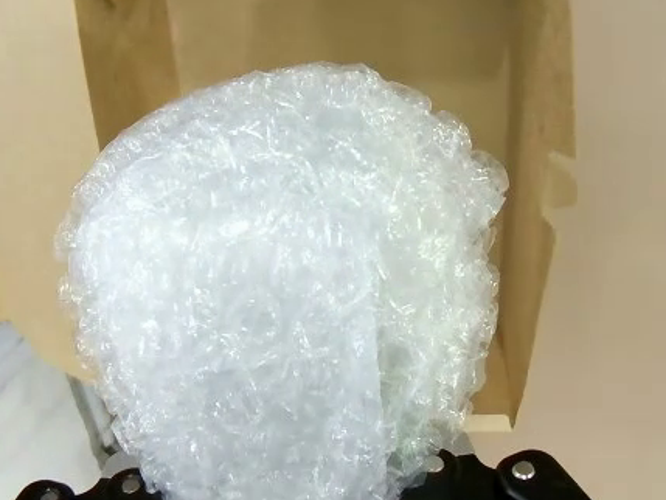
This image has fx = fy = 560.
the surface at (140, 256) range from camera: 3.3 inches.
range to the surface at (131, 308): 3.4 inches.
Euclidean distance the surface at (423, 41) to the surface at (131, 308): 8.9 inches.
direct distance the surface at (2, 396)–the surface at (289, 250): 60.9 inches.
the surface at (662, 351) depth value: 12.8 inches.
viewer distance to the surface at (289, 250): 3.2 inches.
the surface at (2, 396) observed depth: 51.0 inches.
